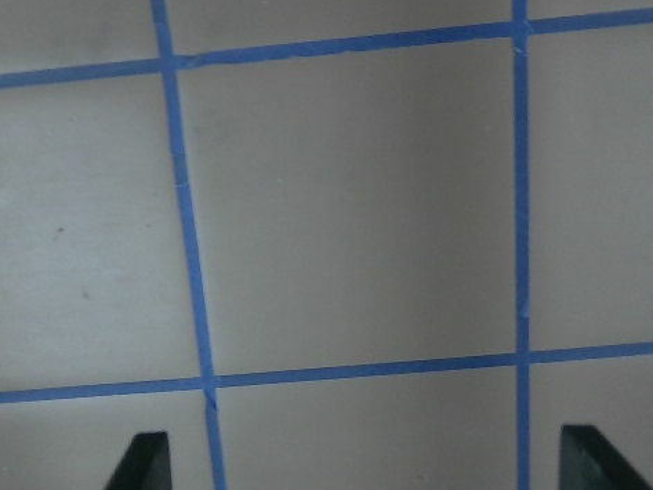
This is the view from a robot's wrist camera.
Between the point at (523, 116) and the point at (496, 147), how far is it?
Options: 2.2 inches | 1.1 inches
1.1 inches
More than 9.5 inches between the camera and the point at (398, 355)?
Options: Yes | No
Yes
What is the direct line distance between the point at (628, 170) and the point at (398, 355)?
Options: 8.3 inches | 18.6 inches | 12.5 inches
8.3 inches
